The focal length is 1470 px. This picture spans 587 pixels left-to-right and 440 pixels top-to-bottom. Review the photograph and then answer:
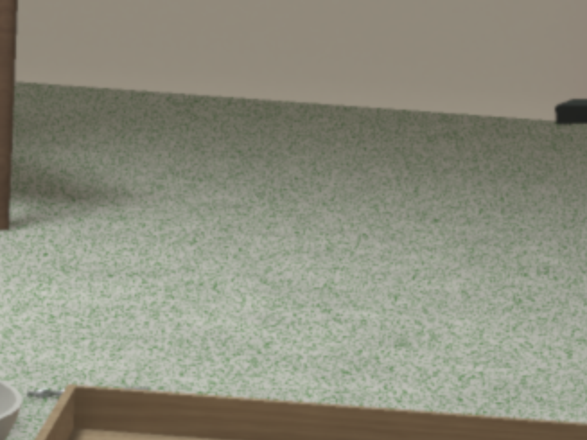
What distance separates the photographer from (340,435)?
0.786 m

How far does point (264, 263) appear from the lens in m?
1.449

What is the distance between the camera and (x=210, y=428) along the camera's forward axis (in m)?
0.784

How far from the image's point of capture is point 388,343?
1094mm

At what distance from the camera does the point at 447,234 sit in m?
1.777

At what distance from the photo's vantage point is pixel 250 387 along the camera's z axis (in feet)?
3.033
